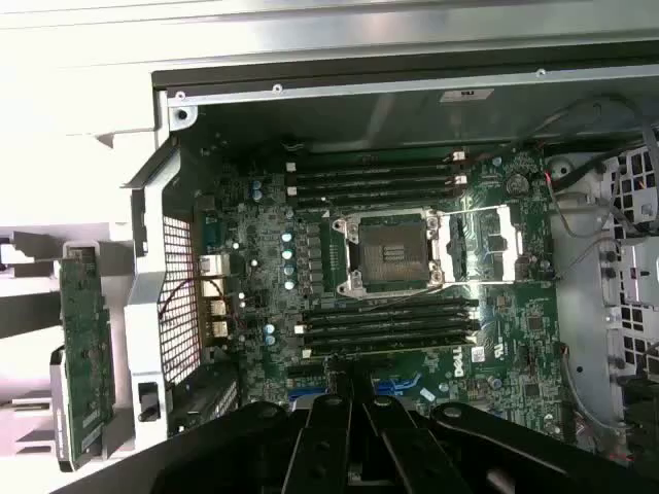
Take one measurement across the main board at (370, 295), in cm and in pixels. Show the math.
Actual size: about 30.1 cm
Opposite edges: (206, 300), (554, 291)
Size in the image = sqrt((554 - 206)^2 + (300 - 291)^2) = 348 px
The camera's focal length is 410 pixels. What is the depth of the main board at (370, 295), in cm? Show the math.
Depth = focal length * actual size / size in the image = 410 * 30.1 / 348 = 35.5 cm
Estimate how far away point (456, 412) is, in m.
0.10
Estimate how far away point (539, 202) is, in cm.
35.7
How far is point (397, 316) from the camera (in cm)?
35.1
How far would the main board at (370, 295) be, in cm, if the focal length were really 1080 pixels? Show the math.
Depth = focal length * actual size / size in the image = 1080 * 30.1 / 348 = 93.4 cm
